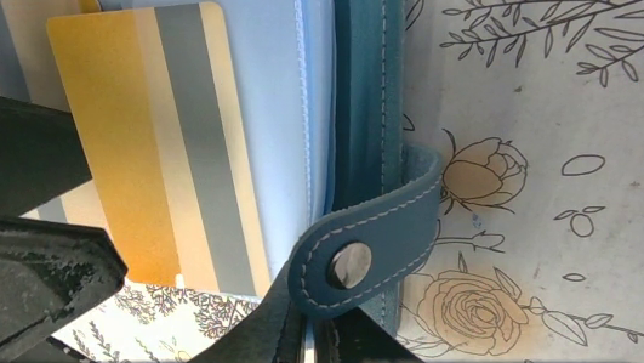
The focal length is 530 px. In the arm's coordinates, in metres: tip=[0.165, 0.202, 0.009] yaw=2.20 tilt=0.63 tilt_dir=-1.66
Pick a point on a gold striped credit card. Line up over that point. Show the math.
Gold striped credit card: pixel (142, 58)
Spot straight below the gripper: (322, 259)
Offset right in the image ≈ -0.041 m
Offset up in the image ≈ 0.058 m
Image right, in the arm's axes = (cos(yaw), sin(yaw)) = (cos(2.20), sin(2.20)) = (-0.589, 0.808)
Image up, in the arm's axes = (-sin(yaw), cos(yaw)) = (-0.808, -0.589)
Move = offset right × image right + offset up × image up = -0.041 × (-0.589, 0.808) + 0.058 × (-0.808, -0.589) = (-0.023, -0.067) m
Goal = tip + move = (0.165, 0.202) + (-0.023, -0.067) = (0.142, 0.135) m
Distance to move = √((-0.023)² + (-0.067)²) = 0.071 m
Lined up already (within 0.02 m)? 0.071 ≥ 0.02, so no
